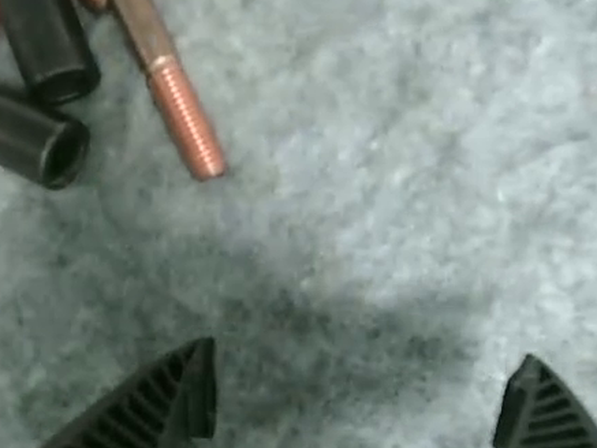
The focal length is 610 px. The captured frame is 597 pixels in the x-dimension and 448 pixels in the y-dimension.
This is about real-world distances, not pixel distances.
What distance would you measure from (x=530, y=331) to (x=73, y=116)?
11.6 cm

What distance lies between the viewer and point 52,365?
13.9cm

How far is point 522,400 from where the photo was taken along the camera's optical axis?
0.108 m

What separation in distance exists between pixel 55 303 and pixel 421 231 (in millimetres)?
87

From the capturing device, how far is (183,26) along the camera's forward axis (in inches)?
6.12

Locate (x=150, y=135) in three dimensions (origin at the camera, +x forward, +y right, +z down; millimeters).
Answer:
(150, -36, -22)

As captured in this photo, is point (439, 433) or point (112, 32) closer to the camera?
point (439, 433)

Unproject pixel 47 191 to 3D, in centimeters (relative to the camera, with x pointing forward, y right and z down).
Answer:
(14.8, -6.2, -0.8)

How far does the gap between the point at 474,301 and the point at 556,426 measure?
0.042 meters

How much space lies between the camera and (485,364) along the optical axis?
135 mm

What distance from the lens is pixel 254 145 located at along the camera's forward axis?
148 millimetres

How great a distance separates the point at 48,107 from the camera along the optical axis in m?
0.147

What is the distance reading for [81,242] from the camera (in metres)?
0.145

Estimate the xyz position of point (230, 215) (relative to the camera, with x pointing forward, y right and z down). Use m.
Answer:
(0.145, -0.016, -0.002)

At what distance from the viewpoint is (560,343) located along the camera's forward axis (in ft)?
0.446

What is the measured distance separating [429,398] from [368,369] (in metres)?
0.014

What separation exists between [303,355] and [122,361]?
0.137ft

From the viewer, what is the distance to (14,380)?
138mm
